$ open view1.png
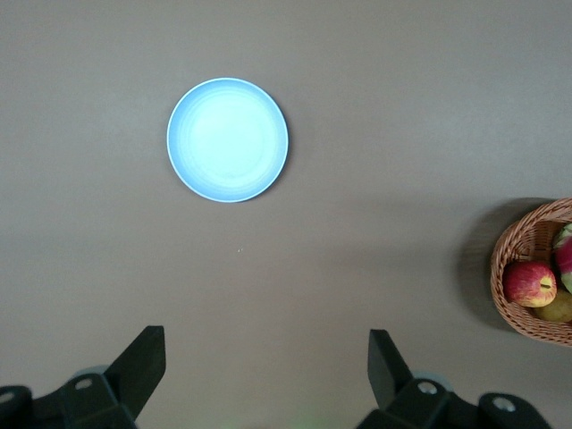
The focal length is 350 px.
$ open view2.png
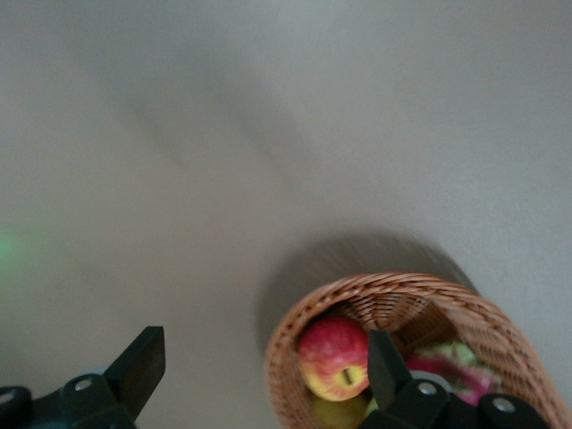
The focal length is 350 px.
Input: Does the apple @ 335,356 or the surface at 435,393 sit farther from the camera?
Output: The apple @ 335,356
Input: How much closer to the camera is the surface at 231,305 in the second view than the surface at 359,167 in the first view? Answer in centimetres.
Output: 19.3 centimetres
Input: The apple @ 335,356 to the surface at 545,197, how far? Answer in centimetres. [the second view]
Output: Around 23.3 centimetres
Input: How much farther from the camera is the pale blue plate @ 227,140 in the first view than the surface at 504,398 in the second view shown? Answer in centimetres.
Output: 48.4 centimetres
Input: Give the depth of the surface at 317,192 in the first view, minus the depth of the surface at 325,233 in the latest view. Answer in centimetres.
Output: 24.6 centimetres
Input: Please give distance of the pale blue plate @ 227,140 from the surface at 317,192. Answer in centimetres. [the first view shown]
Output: Around 17.6 centimetres
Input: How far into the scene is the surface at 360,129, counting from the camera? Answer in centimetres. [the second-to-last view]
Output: Around 58.1 centimetres
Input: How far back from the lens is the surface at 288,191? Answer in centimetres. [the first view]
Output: Around 60.1 centimetres
